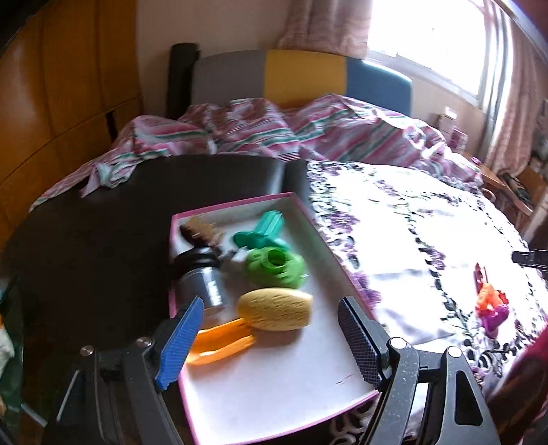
<question>How far is point 427,110 from where the picture was taken? Reply in plain English.</question>
<answer>Looks like 1018 mm.</answer>
<question>Tell me: point 260,221 or point 189,322, which is nearer the camera? Reply in plain English.</question>
<answer>That would be point 189,322.</answer>
<question>what is distance of point 187,347 to the camera
Reply in plain English.</question>
<answer>81 mm, roughly.</answer>
<question>Not the pixel distance, the real one: how far is point 207,389 from point 427,110? Reply in plain English.</question>
<answer>It comes to 1656 mm.</answer>
